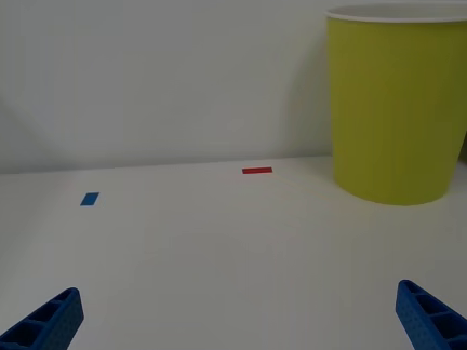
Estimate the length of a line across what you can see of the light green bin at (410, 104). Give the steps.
Real size ≈ 27.2 cm
Edges: (415, 2), (415, 204)
Apparent size = 204 - 2 = 202 px
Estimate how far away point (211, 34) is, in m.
0.595
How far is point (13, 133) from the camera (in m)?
0.651
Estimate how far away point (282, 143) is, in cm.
67.6
